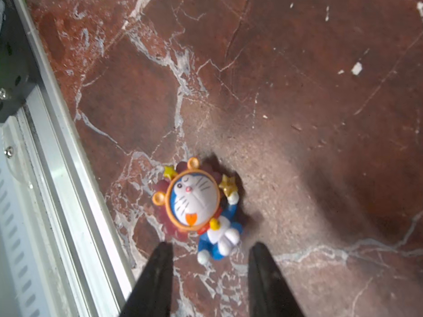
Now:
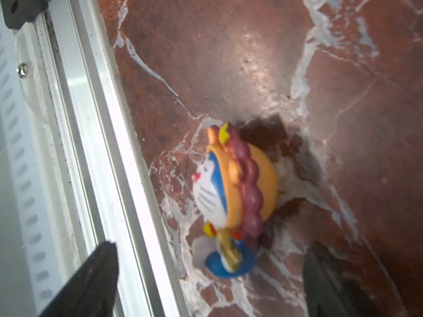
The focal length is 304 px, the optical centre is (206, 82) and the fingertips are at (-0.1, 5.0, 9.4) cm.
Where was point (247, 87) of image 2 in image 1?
[153, 127]
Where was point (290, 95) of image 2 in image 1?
[175, 126]
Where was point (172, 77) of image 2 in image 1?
[112, 131]
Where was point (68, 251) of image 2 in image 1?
[53, 281]
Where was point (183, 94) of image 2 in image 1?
[120, 141]
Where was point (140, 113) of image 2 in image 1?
[96, 161]
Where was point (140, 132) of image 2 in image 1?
[97, 174]
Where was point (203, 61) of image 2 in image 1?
[129, 117]
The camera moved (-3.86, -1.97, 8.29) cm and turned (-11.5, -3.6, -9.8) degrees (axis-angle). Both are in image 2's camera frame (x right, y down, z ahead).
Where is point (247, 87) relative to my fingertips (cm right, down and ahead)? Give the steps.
Match in image 1: (153, 127)
Lens distortion: small
Corrected for the turn = (153, 127) rotated by (11.5, 3.6, 9.8) degrees = (171, 58)
Parallax in x = 171 − 247 = -76 px
Pixels from centre = 171 − 206 = -35 px
Depth = (focal length × move right − pixels from centre × move ahead) ÷ parallax = (304 × (-3.86) − (-35) × 8.29) ÷ (-76) = (-1173.44 − (-290.15)) ÷ (-76) = -883.29 ÷ (-76) = 11.6 cm
Right of the camera = (x − centre x) × depth ÷ focal length = (247 − 206) × 11.6 ÷ 304 = 1.6 cm
Down from the camera = (y − centre y) × depth ÷ focal length = (87 − 82) × 11.6 ÷ 304 = 0.2 cm
Offset = (right, down, depth) − fingertips = (1.6, 0.2, 11.6) − (-0.1, 5.0, 9.4) = (1.7, -4.8, 2.2) cm
Would closing now pinch that exact spot? no
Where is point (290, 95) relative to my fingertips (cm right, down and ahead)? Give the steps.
Match in image 1: (175, 126)
Lens distortion: small
Corrected for the turn = (175, 126) rotated by (11.5, 3.6, 9.8) degrees = (193, 61)
Parallax in x = 193 − 290 = -97 px
Pixels from centre = 193 − 206 = -13 px
Depth = (focal length × move right − pixels from centre × move ahead) ÷ parallax = (304 × (-3.86) − (-13) × 8.29) ÷ (-97) = (-1173.44 − (-107.77)) ÷ (-97) = -1065.67 ÷ (-97) = 11.0 cm
Right of the camera = (x − centre x) × depth ÷ focal length = (290 − 206) × 11.0 ÷ 304 = 3.0 cm
Down from the camera = (y − centre y) × depth ÷ focal length = (95 − 82) × 11.0 ÷ 304 = 0.5 cm
Offset = (right, down, depth) − fingertips = (3.0, 0.5, 11.0) − (-0.1, 5.0, 9.4) = (3.1, -4.5, 1.6) cm
Would closing now pinch that exact spot? no
